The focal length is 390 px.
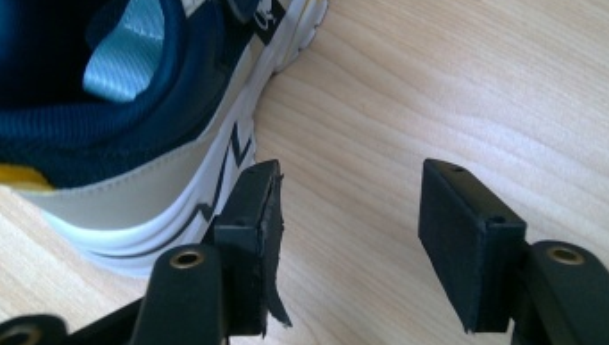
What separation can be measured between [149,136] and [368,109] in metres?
0.11

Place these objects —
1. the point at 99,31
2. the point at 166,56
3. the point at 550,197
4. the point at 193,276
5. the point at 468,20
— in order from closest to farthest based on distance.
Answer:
1. the point at 193,276
2. the point at 166,56
3. the point at 99,31
4. the point at 550,197
5. the point at 468,20

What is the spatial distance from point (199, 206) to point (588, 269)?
5.13 inches

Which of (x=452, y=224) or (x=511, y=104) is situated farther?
(x=511, y=104)

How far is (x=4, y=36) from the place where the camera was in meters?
0.12

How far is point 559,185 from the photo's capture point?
0.17 meters

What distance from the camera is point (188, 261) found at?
72 millimetres

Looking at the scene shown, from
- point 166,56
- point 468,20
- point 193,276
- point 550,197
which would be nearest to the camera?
point 193,276

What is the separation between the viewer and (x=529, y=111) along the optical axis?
17.7cm

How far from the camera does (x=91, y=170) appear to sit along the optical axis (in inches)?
4.38

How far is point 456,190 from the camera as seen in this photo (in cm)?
8.3

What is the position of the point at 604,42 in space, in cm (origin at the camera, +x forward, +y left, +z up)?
(18.0, -14.6, 6.3)

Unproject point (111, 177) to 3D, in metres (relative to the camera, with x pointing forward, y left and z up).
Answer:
(0.118, 0.058, -0.002)

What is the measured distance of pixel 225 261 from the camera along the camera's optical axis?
7.5 cm

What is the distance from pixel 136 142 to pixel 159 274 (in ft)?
0.19

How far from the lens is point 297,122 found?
19.0 centimetres

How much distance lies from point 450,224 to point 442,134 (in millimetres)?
106

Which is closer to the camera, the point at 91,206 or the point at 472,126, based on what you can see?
the point at 91,206

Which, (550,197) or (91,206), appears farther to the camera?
(550,197)

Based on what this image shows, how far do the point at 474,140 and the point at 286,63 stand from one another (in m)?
0.10

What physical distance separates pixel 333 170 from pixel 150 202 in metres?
0.08

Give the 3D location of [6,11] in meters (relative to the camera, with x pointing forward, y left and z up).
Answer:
(0.124, 0.094, 0.051)

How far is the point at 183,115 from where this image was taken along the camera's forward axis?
12.2 cm
